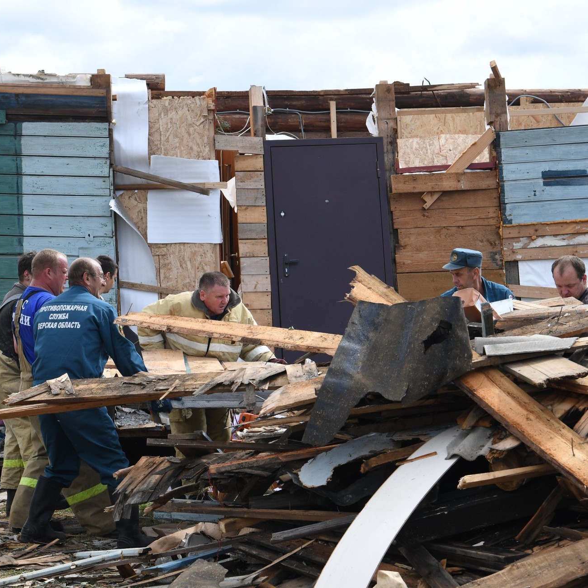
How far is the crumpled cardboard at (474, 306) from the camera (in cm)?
939.1
